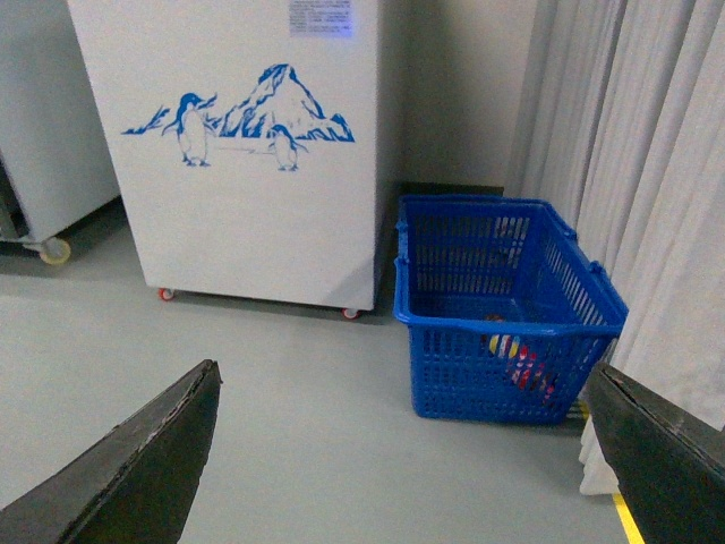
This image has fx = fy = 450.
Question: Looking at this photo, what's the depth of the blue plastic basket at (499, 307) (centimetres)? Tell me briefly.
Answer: Along the camera's viewing axis, the blue plastic basket at (499, 307) is 103.4 centimetres out.

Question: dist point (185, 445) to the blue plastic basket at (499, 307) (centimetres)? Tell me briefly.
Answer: The straight-line distance between point (185, 445) and the blue plastic basket at (499, 307) is 101.1 centimetres.

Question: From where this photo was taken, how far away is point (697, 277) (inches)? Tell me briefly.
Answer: The range from the camera to point (697, 277) is 18.2 inches.

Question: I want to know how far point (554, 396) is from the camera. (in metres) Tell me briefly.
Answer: The distance between the lens and point (554, 396) is 0.733 metres.

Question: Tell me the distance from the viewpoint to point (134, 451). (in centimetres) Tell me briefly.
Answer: Along the camera's viewing axis, point (134, 451) is 7.2 centimetres out.

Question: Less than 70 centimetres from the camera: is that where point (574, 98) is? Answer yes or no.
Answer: No

